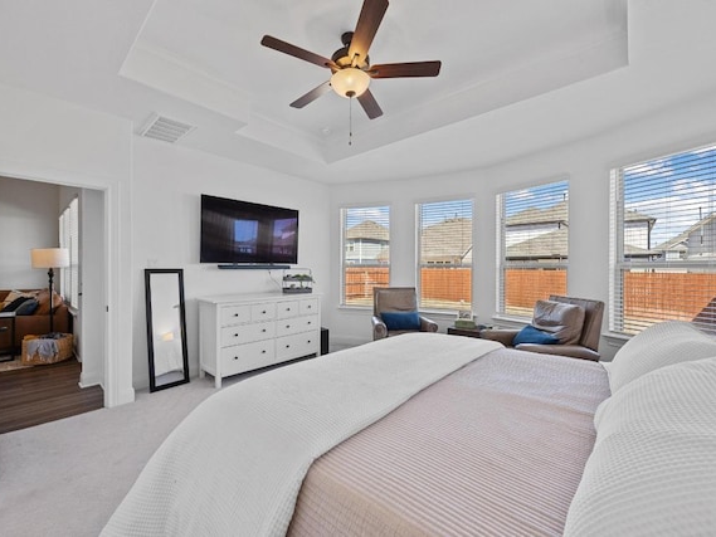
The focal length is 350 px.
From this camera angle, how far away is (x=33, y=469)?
2.06m

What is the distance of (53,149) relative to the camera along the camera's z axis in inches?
105

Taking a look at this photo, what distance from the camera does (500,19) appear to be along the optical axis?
2.28 m

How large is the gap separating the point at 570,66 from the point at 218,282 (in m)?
3.86

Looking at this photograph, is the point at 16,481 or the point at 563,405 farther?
the point at 16,481

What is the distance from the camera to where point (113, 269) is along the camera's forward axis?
9.79ft

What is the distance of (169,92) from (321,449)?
2.79 metres

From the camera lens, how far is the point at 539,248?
4128 mm

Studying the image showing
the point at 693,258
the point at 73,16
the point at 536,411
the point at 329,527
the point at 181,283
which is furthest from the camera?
the point at 181,283

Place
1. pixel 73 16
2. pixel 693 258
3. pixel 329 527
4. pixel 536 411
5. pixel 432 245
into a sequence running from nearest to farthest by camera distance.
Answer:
1. pixel 329 527
2. pixel 536 411
3. pixel 73 16
4. pixel 693 258
5. pixel 432 245

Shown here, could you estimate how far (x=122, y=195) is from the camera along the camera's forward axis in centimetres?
303

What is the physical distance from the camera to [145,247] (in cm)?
345

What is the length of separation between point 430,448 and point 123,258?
314 centimetres

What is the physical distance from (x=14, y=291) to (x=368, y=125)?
6.32 metres

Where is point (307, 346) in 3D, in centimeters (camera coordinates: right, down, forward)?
(-63, 97, 435)

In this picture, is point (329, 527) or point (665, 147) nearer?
point (329, 527)

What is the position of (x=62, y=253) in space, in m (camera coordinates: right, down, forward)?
(-4.03, -0.21, 4.65)

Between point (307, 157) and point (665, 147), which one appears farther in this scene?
point (307, 157)

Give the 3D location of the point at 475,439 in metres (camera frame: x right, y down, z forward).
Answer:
(0.36, 0.53, 1.09)

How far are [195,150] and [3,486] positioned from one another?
3.17 meters

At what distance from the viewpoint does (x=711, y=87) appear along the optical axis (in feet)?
8.57

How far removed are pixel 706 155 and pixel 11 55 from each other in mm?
4989

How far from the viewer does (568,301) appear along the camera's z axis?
11.3ft
